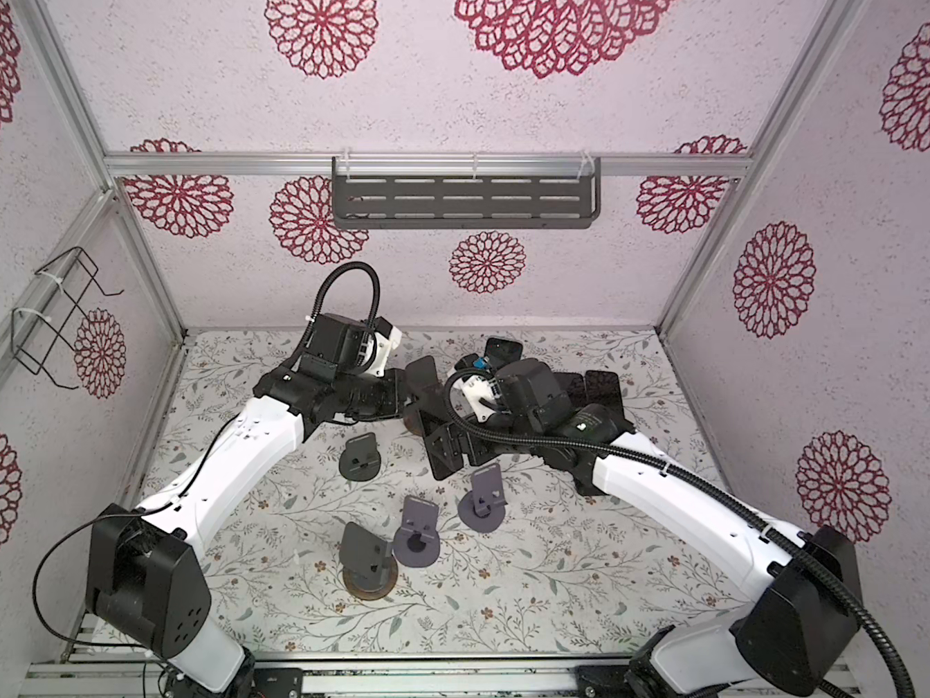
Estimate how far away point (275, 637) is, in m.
0.808
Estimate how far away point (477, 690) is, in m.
0.770
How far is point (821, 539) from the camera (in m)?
0.438
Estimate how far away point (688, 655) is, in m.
0.588
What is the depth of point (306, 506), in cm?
95.5
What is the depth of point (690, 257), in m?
1.131
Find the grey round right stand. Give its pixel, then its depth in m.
(482, 509), 0.892 m
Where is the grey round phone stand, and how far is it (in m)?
(418, 544), 0.888 m
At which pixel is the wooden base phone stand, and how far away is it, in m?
(370, 567), 0.808 m
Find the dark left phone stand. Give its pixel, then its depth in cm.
(360, 460), 96.1 cm
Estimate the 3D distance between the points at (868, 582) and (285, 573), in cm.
88.8
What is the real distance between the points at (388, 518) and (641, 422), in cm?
56.5
